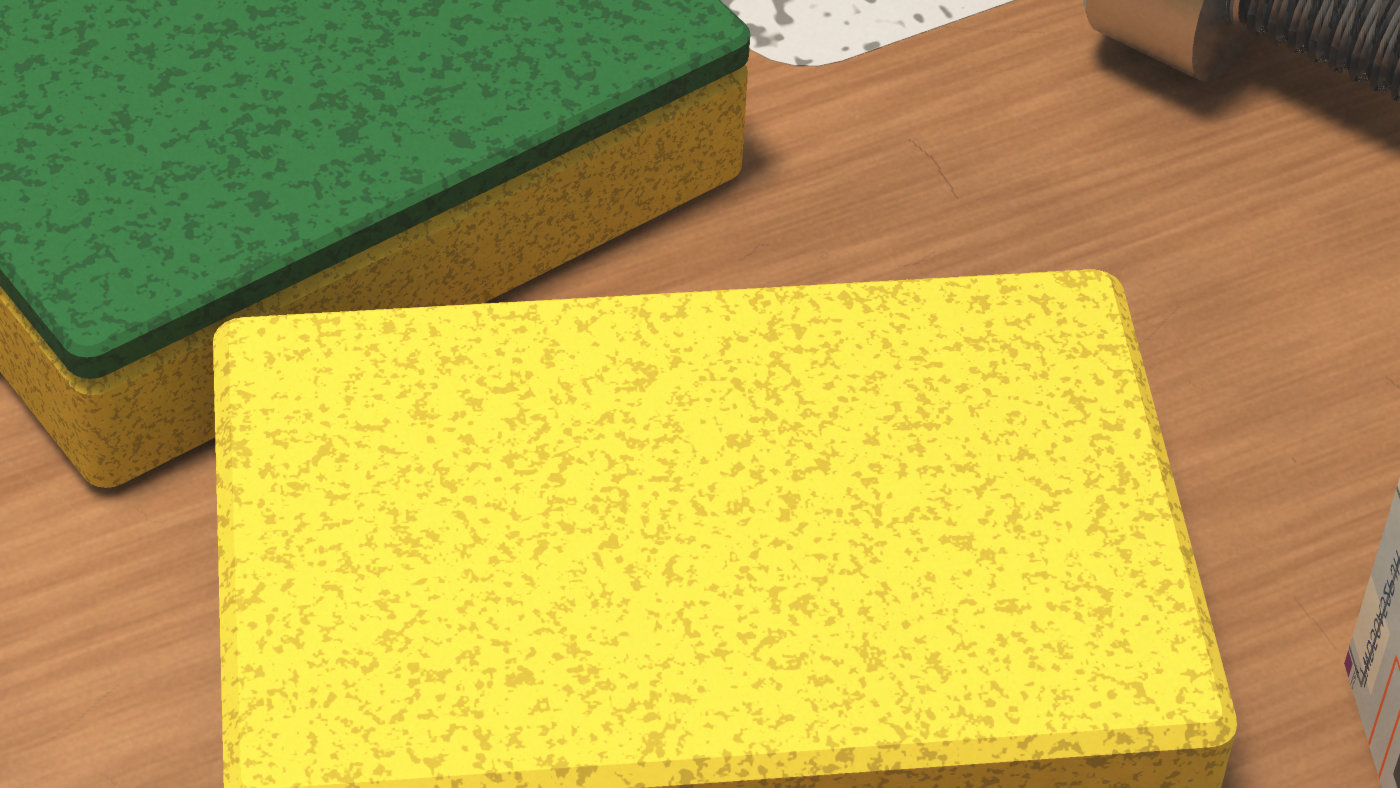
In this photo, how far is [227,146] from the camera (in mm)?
442

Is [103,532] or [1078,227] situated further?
[1078,227]

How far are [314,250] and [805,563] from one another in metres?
0.080

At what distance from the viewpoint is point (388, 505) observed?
1.313 ft

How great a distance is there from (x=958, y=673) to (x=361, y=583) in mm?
69

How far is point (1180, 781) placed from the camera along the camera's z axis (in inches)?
15.30

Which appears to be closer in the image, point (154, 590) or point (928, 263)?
point (154, 590)

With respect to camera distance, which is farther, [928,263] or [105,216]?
[928,263]

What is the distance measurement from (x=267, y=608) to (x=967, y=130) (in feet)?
0.482

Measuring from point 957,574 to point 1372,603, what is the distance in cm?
5.5

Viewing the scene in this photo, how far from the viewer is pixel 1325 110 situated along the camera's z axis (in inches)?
19.49

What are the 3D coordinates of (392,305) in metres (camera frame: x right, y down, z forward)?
(-0.040, -0.012, 0.449)

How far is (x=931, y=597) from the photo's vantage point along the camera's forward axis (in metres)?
0.394

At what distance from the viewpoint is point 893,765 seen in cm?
38.0

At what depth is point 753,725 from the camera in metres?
0.381

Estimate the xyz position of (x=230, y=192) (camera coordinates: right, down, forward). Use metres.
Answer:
(-0.060, -0.026, 0.437)

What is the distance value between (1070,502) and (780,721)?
4.8 centimetres

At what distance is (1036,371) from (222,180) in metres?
0.107

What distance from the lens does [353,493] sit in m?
0.401

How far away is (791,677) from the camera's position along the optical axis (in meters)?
0.386

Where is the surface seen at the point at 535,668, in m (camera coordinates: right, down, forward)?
(-0.019, 0.031, 0.385)
